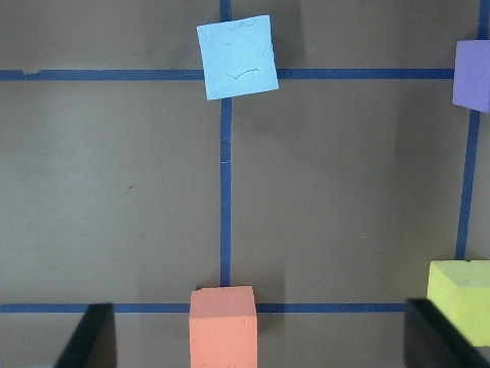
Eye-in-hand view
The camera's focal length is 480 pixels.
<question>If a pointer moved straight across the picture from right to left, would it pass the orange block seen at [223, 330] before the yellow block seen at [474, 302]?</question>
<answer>no</answer>
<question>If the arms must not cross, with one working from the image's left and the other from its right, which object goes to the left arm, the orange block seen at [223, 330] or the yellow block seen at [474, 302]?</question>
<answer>the orange block</answer>
